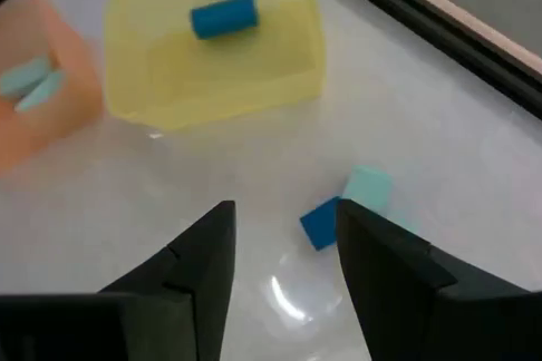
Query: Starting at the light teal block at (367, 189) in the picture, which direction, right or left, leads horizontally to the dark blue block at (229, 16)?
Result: Left.
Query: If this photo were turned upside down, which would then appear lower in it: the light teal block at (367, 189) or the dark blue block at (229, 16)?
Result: The dark blue block.
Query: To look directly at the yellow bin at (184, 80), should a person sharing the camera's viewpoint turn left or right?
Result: Left.
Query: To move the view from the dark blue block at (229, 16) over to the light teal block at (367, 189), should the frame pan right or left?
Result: Right.
